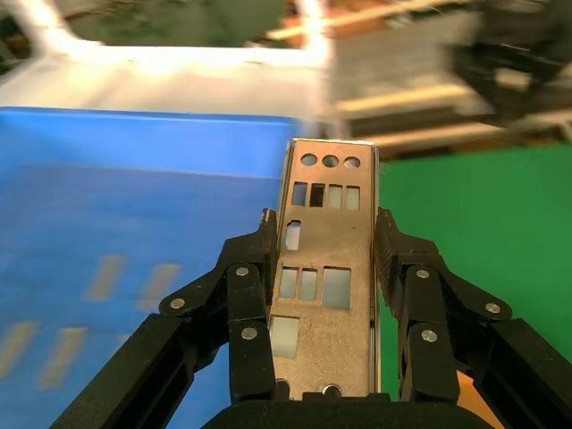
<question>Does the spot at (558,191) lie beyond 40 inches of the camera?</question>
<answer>No.</answer>
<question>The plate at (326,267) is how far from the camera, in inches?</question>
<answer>About 6.3 inches.</answer>
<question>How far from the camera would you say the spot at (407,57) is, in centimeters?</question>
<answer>About 136.6 centimeters.</answer>
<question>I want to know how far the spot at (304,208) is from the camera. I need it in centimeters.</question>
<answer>About 17.7 centimeters.</answer>
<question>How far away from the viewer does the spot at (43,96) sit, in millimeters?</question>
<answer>About 741 millimeters.</answer>
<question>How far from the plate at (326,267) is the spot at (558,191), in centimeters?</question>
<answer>About 70.1 centimeters.</answer>
